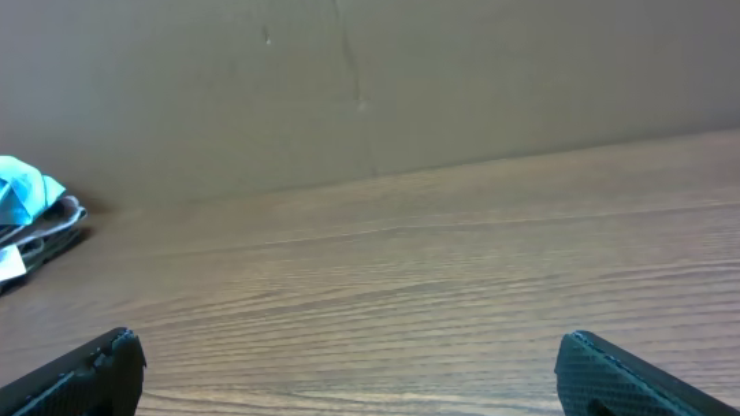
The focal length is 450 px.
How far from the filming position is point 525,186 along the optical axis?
0.533 m

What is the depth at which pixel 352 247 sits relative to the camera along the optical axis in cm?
49.7

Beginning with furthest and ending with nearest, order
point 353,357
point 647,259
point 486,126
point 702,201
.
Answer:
point 486,126 → point 702,201 → point 647,259 → point 353,357

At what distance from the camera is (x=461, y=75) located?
1.849 feet

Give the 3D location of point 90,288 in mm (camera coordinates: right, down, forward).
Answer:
(-352, 101, 543)

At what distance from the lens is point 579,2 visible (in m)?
0.505

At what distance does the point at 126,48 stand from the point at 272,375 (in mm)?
505

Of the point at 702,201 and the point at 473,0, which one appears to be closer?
the point at 702,201

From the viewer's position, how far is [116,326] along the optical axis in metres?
0.458

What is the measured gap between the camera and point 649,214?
1.429ft

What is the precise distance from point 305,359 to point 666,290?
0.283 meters

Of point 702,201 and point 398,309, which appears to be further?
point 702,201

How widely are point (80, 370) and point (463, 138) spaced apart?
57.7 centimetres

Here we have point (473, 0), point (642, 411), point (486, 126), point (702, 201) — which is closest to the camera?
point (642, 411)

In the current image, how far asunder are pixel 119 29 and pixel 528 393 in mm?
644

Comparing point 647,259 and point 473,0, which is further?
point 473,0

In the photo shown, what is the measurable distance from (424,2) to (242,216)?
374 mm

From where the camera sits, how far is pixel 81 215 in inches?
26.34

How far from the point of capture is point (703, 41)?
51.4 cm

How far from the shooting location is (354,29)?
0.548 m

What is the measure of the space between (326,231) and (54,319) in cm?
33.0

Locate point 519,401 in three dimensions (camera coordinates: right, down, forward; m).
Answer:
(0.095, 0.123, 0.291)

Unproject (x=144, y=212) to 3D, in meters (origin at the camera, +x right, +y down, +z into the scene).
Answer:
(-0.385, 0.008, 0.736)
